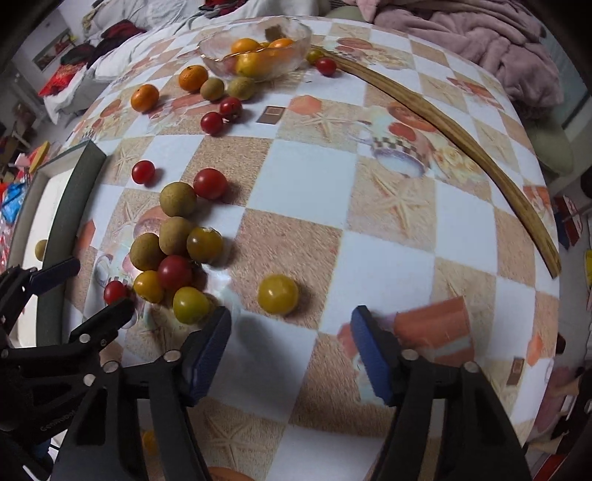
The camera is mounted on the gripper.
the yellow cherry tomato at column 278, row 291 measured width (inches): 0.8
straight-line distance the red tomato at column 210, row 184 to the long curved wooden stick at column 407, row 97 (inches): 7.8
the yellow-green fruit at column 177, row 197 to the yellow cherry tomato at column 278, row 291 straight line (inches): 3.5
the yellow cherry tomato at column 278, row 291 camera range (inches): 4.5
